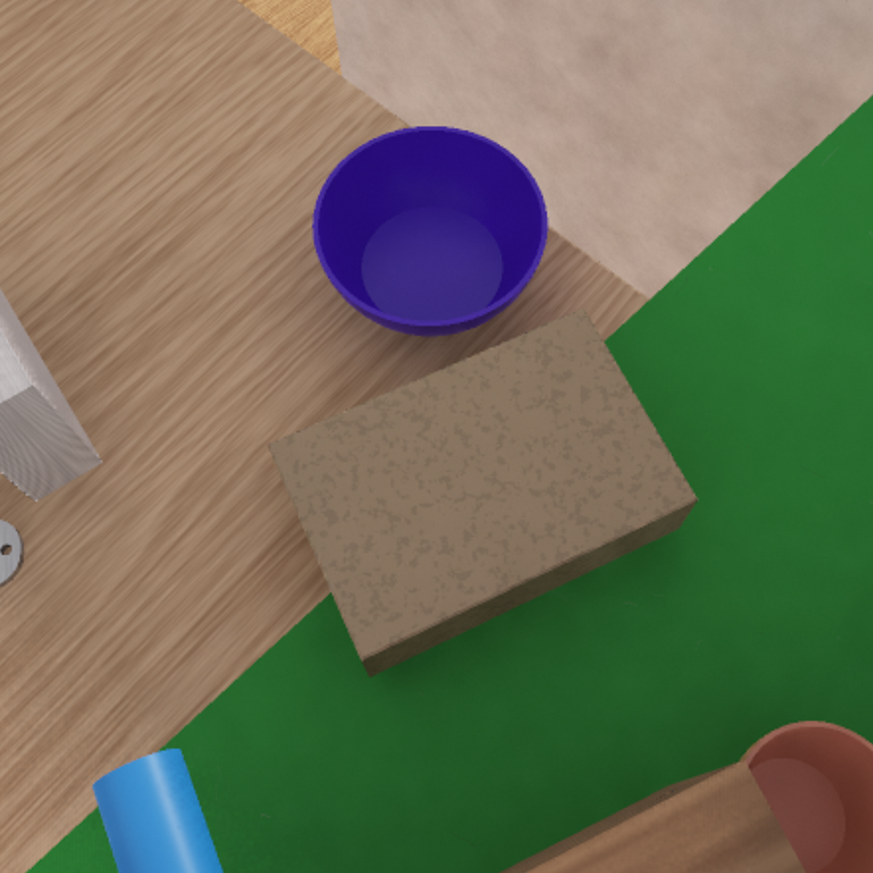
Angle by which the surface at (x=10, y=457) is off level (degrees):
90
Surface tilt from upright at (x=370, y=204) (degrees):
30
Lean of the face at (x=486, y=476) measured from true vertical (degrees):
90
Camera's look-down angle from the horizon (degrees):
68
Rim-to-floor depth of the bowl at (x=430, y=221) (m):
0.031
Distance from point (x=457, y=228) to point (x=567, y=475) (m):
0.122
